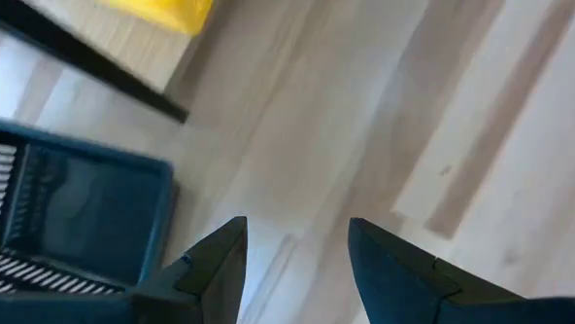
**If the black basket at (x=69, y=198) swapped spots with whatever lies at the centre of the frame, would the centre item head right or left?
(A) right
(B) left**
B

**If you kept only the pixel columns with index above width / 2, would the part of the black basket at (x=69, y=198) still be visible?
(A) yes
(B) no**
B

